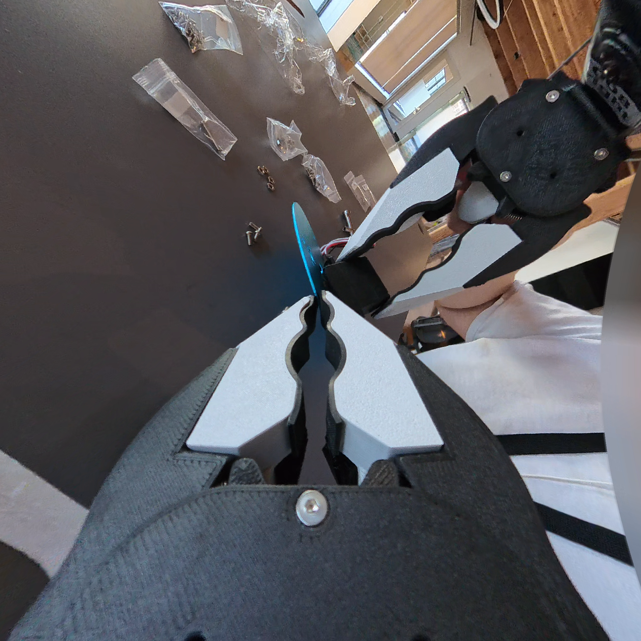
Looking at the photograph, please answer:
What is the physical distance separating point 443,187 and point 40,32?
22.9 centimetres

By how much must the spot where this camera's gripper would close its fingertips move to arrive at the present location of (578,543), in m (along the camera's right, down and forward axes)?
(0.163, 0.155, 0.017)

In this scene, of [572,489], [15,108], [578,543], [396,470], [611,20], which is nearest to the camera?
[396,470]

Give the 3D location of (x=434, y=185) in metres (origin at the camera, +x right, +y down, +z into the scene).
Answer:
(0.073, -0.087, 0.173)

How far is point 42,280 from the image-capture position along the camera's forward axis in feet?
0.333

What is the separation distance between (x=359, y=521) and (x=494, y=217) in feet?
0.675

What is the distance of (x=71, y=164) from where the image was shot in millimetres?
124

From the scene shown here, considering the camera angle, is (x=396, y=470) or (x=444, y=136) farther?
(x=444, y=136)

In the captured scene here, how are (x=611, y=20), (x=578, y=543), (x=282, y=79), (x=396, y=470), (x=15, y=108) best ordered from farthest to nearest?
1. (x=282, y=79)
2. (x=578, y=543)
3. (x=15, y=108)
4. (x=611, y=20)
5. (x=396, y=470)

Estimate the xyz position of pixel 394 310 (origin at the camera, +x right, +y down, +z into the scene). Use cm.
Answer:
(5.4, -0.7, 19.8)

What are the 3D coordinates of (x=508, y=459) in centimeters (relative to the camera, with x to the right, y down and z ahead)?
(4.3, 3.2, 6.2)

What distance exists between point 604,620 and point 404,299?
20.6 centimetres

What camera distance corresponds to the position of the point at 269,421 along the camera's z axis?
0.231 ft

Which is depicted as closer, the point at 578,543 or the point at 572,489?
the point at 578,543

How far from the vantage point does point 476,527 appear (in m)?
0.048

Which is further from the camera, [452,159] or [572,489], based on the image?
[572,489]

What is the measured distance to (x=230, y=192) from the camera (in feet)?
0.656

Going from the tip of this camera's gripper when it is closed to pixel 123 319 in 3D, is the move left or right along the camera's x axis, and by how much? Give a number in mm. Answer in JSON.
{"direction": "left", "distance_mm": 86}

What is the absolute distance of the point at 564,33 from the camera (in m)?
3.846

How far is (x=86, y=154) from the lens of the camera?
0.130 metres

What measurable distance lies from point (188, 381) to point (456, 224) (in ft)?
0.750

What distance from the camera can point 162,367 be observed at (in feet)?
0.404

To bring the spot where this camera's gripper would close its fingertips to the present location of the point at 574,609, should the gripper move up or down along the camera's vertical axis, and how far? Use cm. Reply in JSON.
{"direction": "down", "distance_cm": 5.9}

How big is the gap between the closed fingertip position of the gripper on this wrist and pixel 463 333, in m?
0.333

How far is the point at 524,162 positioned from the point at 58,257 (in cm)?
23.5

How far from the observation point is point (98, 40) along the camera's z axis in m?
0.159

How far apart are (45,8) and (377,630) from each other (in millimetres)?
275
